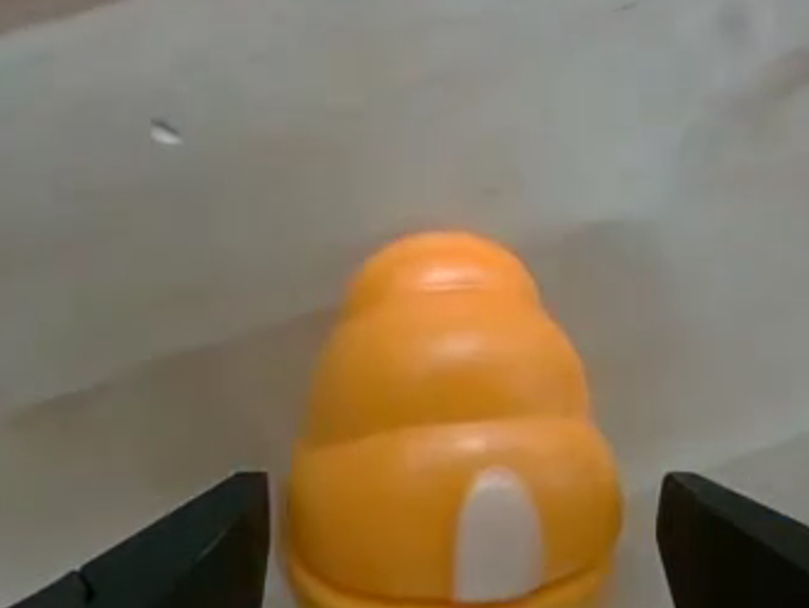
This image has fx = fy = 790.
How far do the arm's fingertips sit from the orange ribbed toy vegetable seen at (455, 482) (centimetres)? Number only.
2.4
